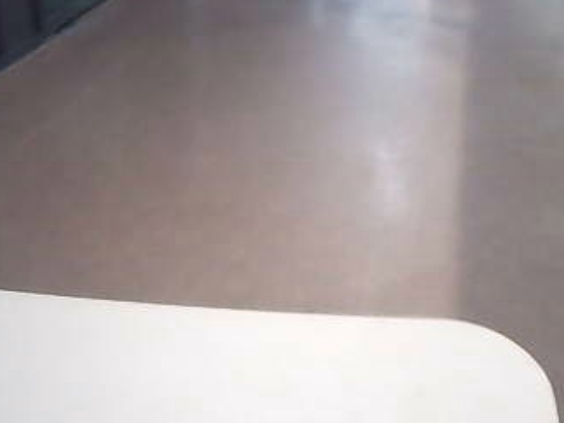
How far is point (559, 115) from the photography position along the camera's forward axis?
104.40 inches

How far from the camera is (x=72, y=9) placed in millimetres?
3375

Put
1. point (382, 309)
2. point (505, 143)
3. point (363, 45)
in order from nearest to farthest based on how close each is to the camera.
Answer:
point (382, 309), point (505, 143), point (363, 45)

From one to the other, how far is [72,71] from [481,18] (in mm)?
1853

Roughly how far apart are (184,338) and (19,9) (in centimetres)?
285.8

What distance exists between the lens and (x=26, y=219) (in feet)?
6.470

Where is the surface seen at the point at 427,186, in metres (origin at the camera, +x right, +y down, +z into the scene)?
(0.407, -0.070, 2.180)

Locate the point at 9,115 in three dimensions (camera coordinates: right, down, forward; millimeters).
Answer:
(-845, -300, 2506)

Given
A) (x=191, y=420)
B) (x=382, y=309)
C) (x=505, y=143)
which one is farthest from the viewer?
(x=505, y=143)

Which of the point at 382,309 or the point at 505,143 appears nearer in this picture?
the point at 382,309

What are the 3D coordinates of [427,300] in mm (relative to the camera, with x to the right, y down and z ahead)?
(321, 197, 1724)

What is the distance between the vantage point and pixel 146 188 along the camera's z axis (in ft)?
6.987

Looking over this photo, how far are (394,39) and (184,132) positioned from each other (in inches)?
48.85

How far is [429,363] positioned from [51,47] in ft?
9.516

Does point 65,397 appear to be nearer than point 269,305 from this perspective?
Yes

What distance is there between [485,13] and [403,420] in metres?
3.562

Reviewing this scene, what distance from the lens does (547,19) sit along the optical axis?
358.4 centimetres

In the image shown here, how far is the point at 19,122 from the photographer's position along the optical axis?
2456 millimetres

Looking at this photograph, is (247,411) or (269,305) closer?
(247,411)

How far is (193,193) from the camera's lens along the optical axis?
210.9 cm

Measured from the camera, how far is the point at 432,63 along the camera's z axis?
3045 millimetres

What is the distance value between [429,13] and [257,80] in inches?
47.00

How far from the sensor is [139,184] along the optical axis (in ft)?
7.015
